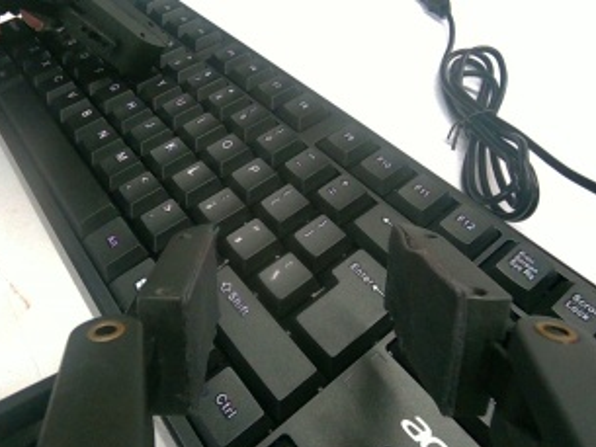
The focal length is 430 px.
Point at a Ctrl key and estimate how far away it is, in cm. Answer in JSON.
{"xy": [227, 416], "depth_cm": 11.4}
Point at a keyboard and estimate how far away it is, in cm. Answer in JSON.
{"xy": [212, 143], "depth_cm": 18.1}
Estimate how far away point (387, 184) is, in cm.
15.8
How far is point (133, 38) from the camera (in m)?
0.201
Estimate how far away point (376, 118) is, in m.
0.214
